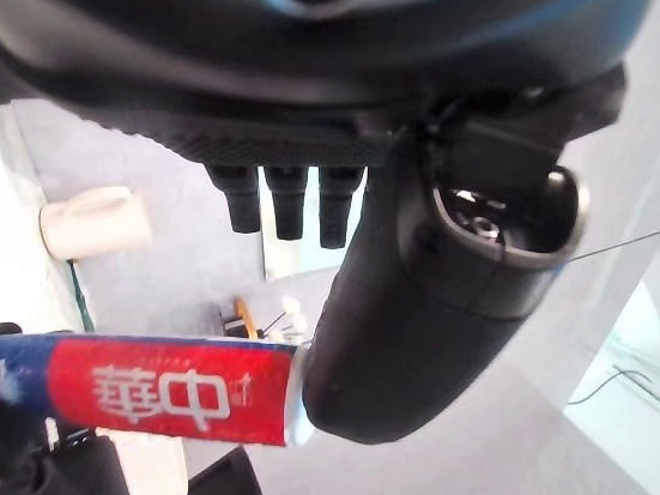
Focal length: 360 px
Query: Estimate the distance from the camera to pixel column 120, row 229.
Result: Roughly 50.6 cm
Query: Estimate the distance from the camera to pixel column 380, row 361.
Result: Roughly 7.4 cm
Query: Estimate the distance from the camera to pixel column 173, row 414.
Result: Roughly 11.4 cm
Query: Estimate the distance from the camera to pixel column 19, row 118.
Result: Roughly 45.1 cm
Query: Estimate the distance from the camera to pixel column 314, row 259.
Result: Roughly 76.1 cm
Query: Estimate the distance from the camera to pixel column 296, row 397.
Result: Roughly 10.8 cm
